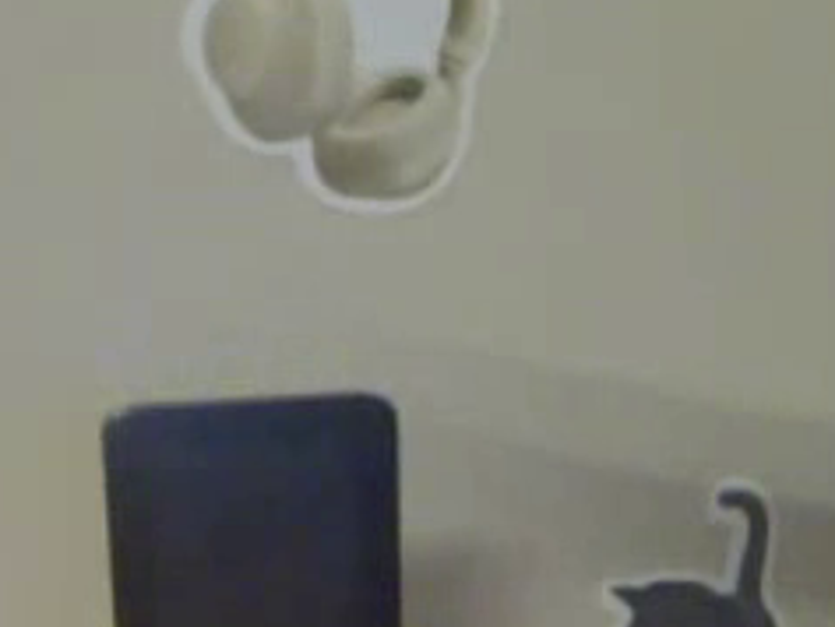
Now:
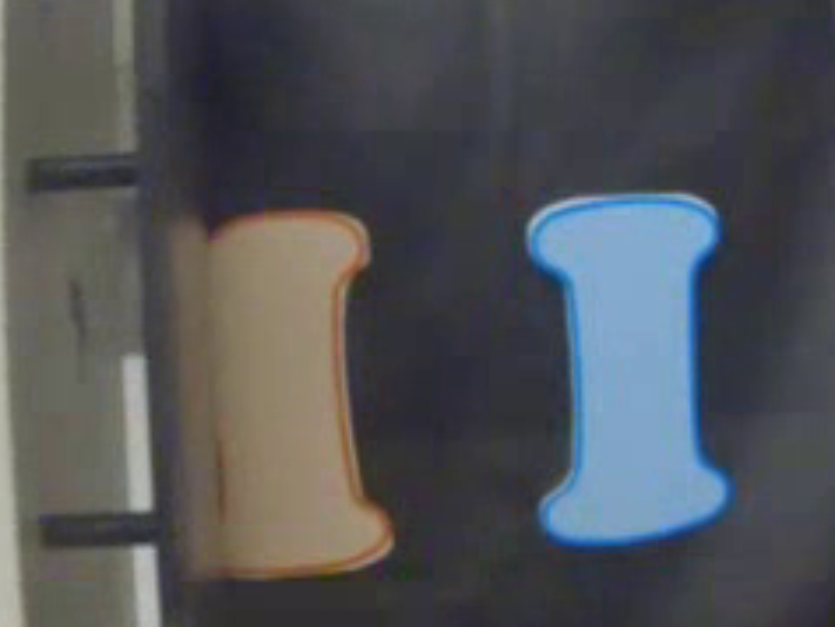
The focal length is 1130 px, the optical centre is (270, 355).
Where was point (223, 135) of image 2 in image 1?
out of view
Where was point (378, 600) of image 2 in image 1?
out of view
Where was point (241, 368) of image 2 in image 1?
out of view
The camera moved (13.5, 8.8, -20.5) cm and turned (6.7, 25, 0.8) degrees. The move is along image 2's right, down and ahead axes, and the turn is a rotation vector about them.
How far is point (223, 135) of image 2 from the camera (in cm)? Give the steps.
In image 1: out of view, so can't triangulate
Estimated depth ≈ 92.1 cm
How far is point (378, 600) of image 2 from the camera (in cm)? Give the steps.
In image 1: out of view, so can't triangulate
Estimated depth ≈ 93.6 cm
